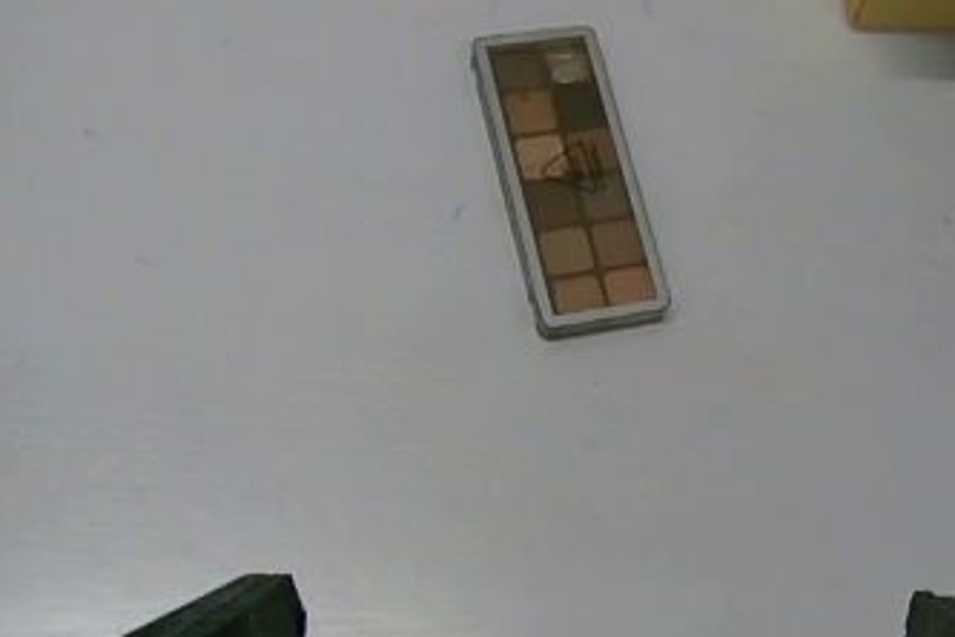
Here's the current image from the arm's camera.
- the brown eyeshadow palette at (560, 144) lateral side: left
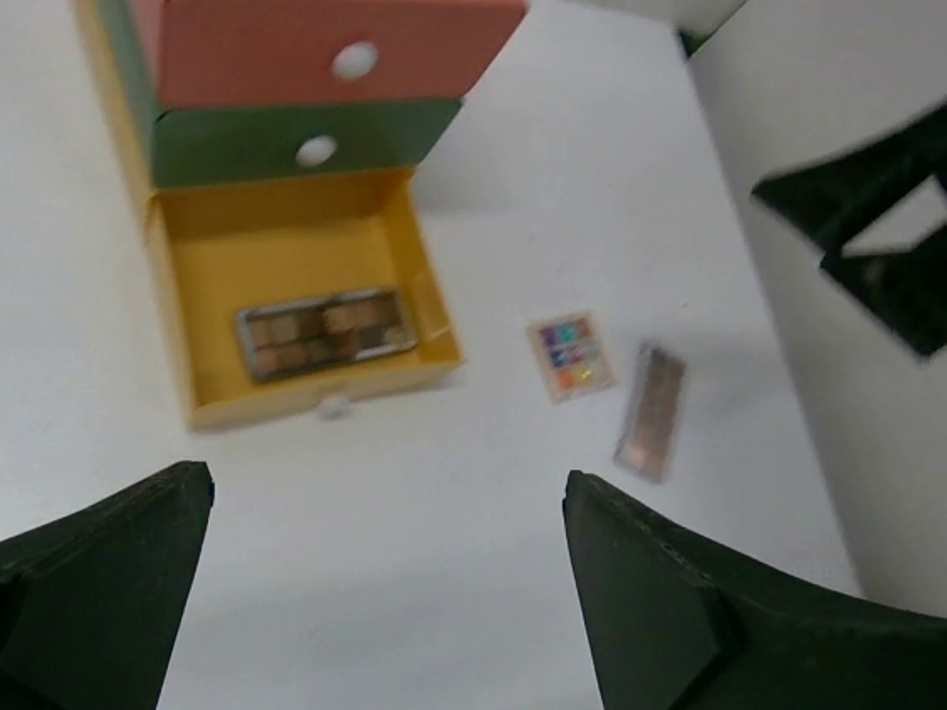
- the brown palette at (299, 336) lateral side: left
